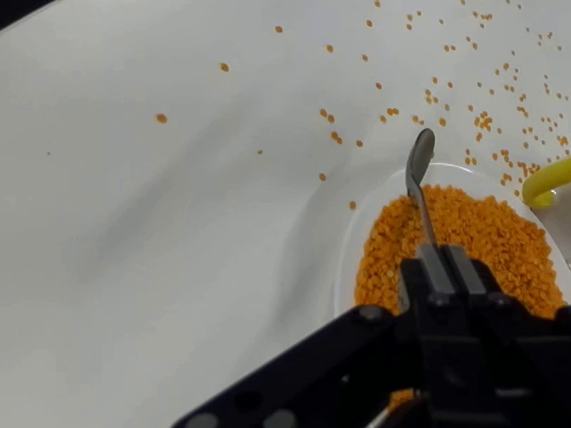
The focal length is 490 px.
**what is distance between the spot at 427,87 and the white plate at 346,264
Options: 6.0 inches | 3.0 inches**
6.0 inches

**what is distance between the spot at 33,220 and the spot at 208,217
Options: 1.6 inches | 2.7 inches | 4.5 inches**
2.7 inches

**what is distance between the spot at 11,104 and the spot at 75,305
Options: 3.4 inches | 6.3 inches**
3.4 inches

**what is distance between the spot at 241,87 and the spot at 352,227
Options: 0.6 inches | 3.8 inches | 1.1 inches | 2.1 inches**
3.8 inches

**How far away does the white plate at 346,264 sit from the point where this was shot?
Options: 36.9 inches | 19.2 inches | 9.9 inches**
9.9 inches

**Could you estimate how far the spot at 33,220 is from the camera?
Options: 7.9 inches | 15.0 inches**
7.9 inches

**What's the camera depth reading for the spot at 75,305?
Options: 13.5 inches | 7.8 inches**
7.8 inches

